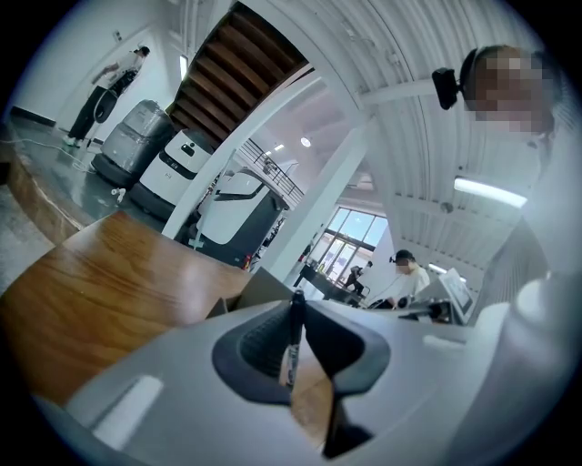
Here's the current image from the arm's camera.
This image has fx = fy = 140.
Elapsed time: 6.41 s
Input: Can you tell if the spot at x=285, y=136 is closer to the camera than the point at x=260, y=284? True or false?
Output: false
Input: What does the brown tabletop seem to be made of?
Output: Wood.
Input: Camera-to-spot at x=253, y=256 range? Use m. Number only.
Output: 1.46
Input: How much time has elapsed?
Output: 6.41 s
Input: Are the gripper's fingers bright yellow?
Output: No, they're black or dark grey.
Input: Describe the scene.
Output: A wide, tilted fisheye view shows a bright indoor workspace with a white ceiling, beams and a dark wooden staircase. Dark gripper jaws point over a pale surface beside a brown tabletop, with large white-and-black machines behind it. Several people are around the room, including one at the upper right whose face is pixelated.
